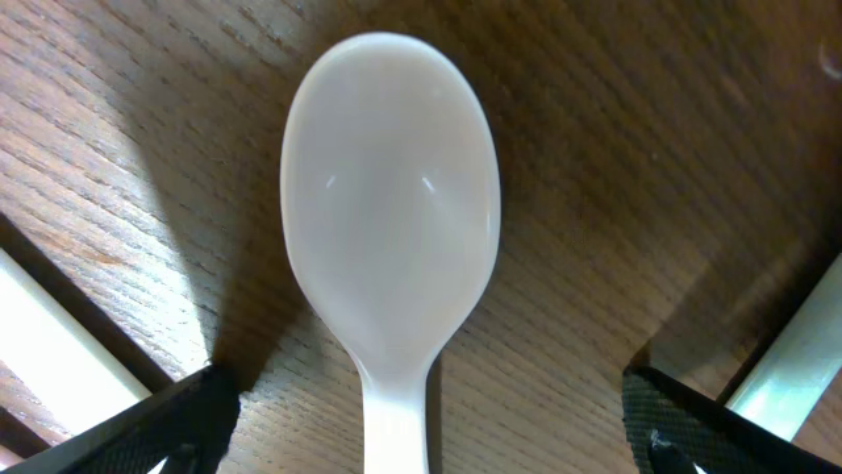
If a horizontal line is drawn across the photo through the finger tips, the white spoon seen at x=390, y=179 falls above it.
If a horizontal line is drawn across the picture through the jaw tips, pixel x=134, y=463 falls below it.
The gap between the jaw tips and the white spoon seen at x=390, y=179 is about 5.1 cm.
